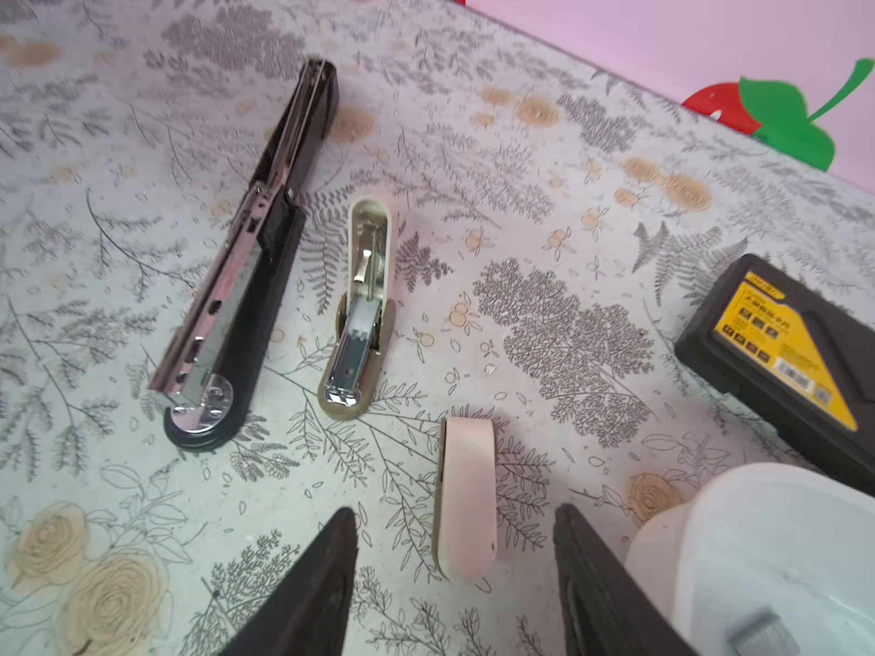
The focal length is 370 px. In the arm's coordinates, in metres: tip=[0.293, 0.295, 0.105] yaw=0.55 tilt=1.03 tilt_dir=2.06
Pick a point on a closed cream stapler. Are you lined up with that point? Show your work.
Closed cream stapler: at (465, 501)
Going straight down, the gripper lands at: (438, 542)
Error right in the image ≈ 0.011 m
Error up in the image ≈ 0.014 m
Image right, in the arm's axes = (cos(yaw), sin(yaw)) = (cos(0.55), sin(0.55)) = (0.853, 0.523)
Image up, in the arm's axes = (-sin(yaw), cos(yaw)) = (-0.523, 0.853)
Move = error right × image right + error up × image up = 0.011 × (0.853, 0.523) + 0.014 × (-0.523, 0.853) = (0.002, 0.018) m
Target = tip + move = (0.293, 0.295) + (0.002, 0.018) = (0.295, 0.313) m
Distance to move = √(0.002² + 0.018²) = 0.018 m
Lined up (within 0.02 m)? 0.018 < 0.02, so yes
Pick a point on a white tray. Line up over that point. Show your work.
White tray: at (693, 511)
Going straight down, the gripper lands at: (438, 542)
Error right in the image ≈ 0.087 m
Error up in the image ≈ 0.006 m
Image right, in the arm's axes = (cos(yaw), sin(yaw)) = (cos(0.55), sin(0.55)) = (0.853, 0.523)
Image up, in the arm's axes = (-sin(yaw), cos(yaw)) = (-0.523, 0.853)
Move = error right × image right + error up × image up = 0.087 × (0.853, 0.523) + 0.006 × (-0.523, 0.853) = (0.071, 0.051) m
Target = tip + move = (0.293, 0.295) + (0.071, 0.051) = (0.364, 0.346) m
Distance to move = √(0.071² + 0.051²) = 0.087 m
Lined up to begin with (within 0.02 m)? 0.087 ≥ 0.02, so no
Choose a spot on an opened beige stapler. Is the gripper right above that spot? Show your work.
Opened beige stapler: at (360, 317)
Going straight down, the gripper lands at: (438, 542)
Error right in the image ≈ -0.043 m
Error up in the image ≈ 0.100 m
Image right, in the arm's axes = (cos(yaw), sin(yaw)) = (cos(0.55), sin(0.55)) = (0.853, 0.523)
Image up, in the arm's axes = (-sin(yaw), cos(yaw)) = (-0.523, 0.853)
Move = error right × image right + error up × image up = -0.043 × (0.853, 0.523) + 0.100 × (-0.523, 0.853) = (-0.089, 0.063) m
Target = tip + move = (0.293, 0.295) + (-0.089, 0.063) = (0.204, 0.358) m
Distance to move = √((-0.089)² + 0.063²) = 0.109 m
Lined up (within 0.02 m)? 0.109 ≥ 0.02, so no
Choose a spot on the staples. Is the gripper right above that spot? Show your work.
Staples: at (758, 633)
Going straight down, the gripper lands at: (438, 542)
Error right in the image ≈ 0.145 m
Error up in the image ≈ -0.033 m
Image right, in the arm's axes = (cos(yaw), sin(yaw)) = (cos(0.55), sin(0.55)) = (0.853, 0.523)
Image up, in the arm's axes = (-sin(yaw), cos(yaw)) = (-0.523, 0.853)
Move = error right × image right + error up × image up = 0.145 × (0.853, 0.523) + (-0.033) × (-0.523, 0.853) = (0.141, 0.048) m
Target = tip + move = (0.293, 0.295) + (0.141, 0.048) = (0.434, 0.343) m
Distance to move = √(0.141² + 0.048²) = 0.149 m
Lined up (within 0.02 m)? 0.149 ≥ 0.02, so no
